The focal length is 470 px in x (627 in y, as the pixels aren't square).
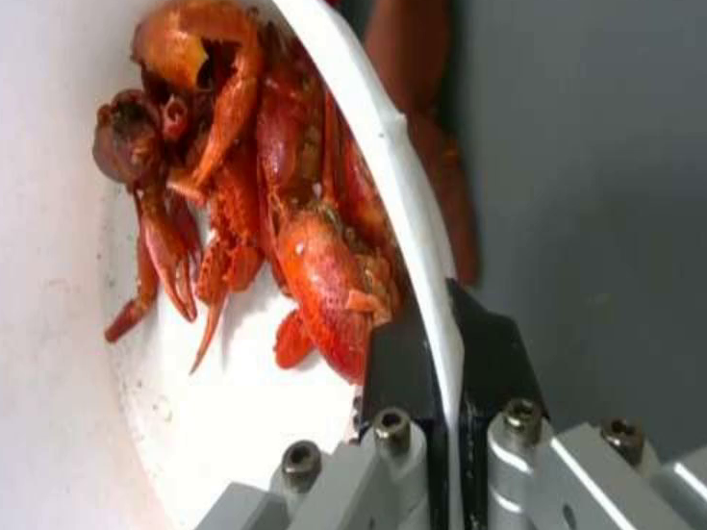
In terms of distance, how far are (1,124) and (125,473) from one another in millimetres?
120

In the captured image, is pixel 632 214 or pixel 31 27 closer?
pixel 31 27

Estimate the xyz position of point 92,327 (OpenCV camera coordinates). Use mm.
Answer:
(-119, 22, 226)

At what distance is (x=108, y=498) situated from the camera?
0.22 m

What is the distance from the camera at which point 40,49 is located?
0.18m

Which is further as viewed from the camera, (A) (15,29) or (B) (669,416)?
(B) (669,416)

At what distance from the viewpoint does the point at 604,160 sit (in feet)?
1.01

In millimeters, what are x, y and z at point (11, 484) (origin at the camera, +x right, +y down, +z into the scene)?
(-142, 69, 206)

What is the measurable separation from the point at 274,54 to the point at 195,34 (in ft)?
0.09

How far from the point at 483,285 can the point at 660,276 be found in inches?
6.22

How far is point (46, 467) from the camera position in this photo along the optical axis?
212 millimetres

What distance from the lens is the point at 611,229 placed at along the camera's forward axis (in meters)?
0.32

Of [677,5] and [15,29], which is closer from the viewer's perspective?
[15,29]

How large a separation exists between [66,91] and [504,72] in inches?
11.26

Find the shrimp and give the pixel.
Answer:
[262,184]

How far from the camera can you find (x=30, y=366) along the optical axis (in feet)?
0.70

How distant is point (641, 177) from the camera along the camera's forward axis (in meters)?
0.29

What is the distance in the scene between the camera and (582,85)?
1.010 feet
